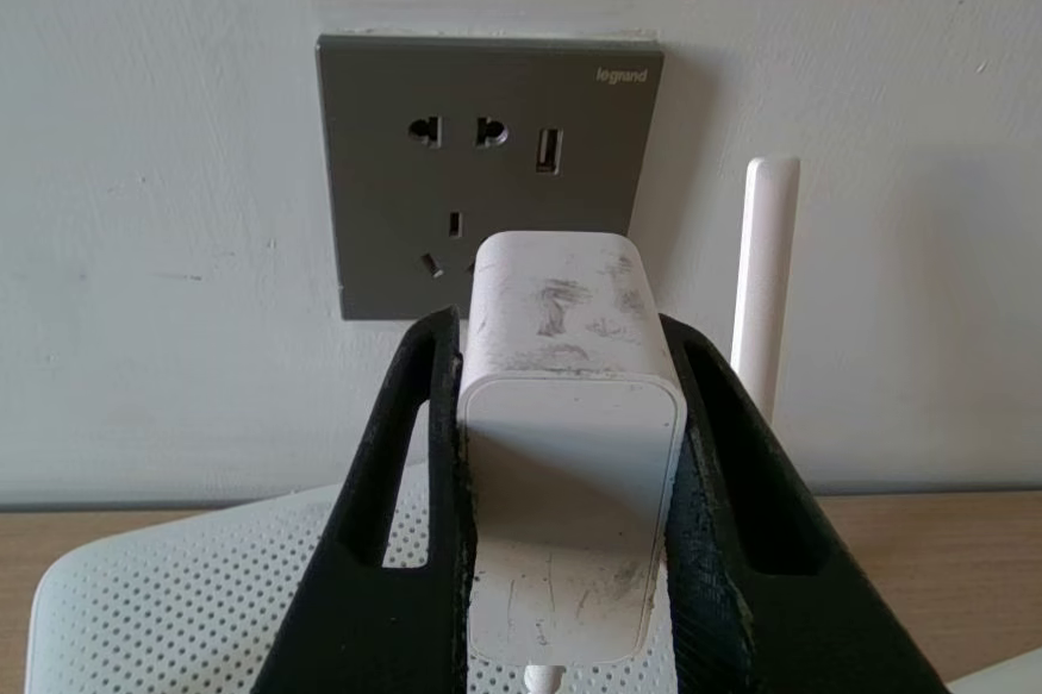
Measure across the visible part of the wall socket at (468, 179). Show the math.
True size ≈ 8.8 cm
Endpoints: (328, 177), (637, 183)
Apparent size = √((637 - 328)² + (183 - 177)²) = 309 px
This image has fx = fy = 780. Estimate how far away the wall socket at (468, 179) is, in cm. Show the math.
Distance = focal length · true size / apparent size = 780 · 8.8 / 309 = 22.2 cm
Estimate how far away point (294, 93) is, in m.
0.208
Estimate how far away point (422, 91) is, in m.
0.201
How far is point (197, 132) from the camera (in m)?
0.214
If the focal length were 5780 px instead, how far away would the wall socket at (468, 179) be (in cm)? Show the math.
Distance = focal length · true size / apparent size = 5780 · 8.8 / 309 = 164.6 cm
